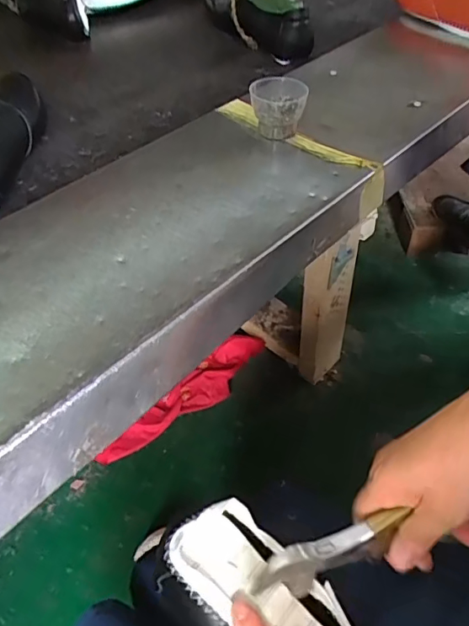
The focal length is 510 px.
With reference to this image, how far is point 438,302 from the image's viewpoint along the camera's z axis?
4.232 feet

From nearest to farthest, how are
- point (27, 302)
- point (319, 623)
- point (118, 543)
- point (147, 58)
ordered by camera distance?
point (319, 623)
point (27, 302)
point (147, 58)
point (118, 543)

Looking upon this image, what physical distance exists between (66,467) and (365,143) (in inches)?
18.53

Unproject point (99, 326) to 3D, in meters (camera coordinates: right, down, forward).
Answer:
(-0.106, 0.010, 0.408)

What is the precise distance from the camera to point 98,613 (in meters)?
0.48

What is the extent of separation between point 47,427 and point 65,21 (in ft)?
2.69

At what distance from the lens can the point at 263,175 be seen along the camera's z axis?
1.802ft

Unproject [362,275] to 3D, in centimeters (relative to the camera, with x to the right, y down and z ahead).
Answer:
(34.6, -10.3, 134.8)

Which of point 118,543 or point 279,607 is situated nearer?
point 279,607

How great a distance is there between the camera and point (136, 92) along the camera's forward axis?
2.378 feet

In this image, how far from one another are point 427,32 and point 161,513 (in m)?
0.96

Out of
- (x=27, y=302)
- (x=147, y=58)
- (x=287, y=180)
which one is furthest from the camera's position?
(x=147, y=58)

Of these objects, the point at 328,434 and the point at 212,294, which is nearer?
the point at 212,294

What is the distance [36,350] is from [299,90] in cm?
39.0

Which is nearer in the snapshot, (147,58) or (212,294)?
(212,294)

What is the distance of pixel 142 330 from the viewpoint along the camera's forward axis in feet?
1.31

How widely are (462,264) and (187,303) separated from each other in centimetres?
119.9

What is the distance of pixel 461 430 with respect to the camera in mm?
346

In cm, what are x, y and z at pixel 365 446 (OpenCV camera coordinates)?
(28.1, 28.6, 110.0)

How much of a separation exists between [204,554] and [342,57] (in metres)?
0.63

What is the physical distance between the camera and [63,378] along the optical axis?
37.5 centimetres

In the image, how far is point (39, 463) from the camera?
0.35 m

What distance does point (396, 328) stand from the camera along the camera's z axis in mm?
1247
